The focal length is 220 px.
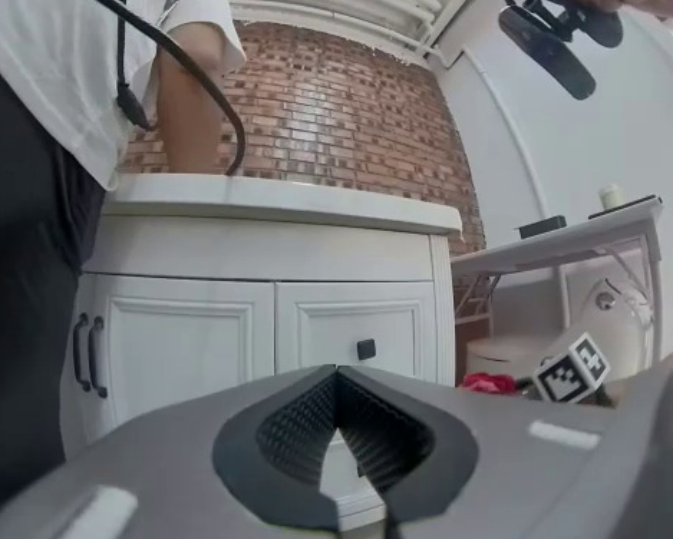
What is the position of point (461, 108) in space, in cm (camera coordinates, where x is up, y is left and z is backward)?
(112.8, -89.5, -118.6)

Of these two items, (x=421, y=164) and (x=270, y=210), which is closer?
(x=270, y=210)

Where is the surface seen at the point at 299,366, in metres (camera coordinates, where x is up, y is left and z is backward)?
(-0.147, 0.055, -0.311)

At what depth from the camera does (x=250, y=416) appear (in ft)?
0.20

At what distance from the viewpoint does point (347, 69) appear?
3.414ft

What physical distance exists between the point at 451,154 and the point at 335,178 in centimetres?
85.8

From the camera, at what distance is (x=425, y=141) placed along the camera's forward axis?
112.5 cm

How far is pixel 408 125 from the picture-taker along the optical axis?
1.10 meters

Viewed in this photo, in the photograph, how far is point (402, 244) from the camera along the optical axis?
0.39 meters

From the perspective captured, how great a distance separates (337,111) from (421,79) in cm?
93.2

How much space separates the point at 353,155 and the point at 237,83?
0.71 metres

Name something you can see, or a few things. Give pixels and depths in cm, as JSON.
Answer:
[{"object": "cabinet doors", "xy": [178, 333], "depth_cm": 26.5}]

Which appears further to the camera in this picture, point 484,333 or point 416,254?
point 484,333

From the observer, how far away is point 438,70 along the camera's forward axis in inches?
50.26

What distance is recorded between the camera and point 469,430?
0.05 meters

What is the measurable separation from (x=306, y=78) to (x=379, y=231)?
115.5cm

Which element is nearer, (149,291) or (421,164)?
(149,291)

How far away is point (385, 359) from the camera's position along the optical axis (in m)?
0.36
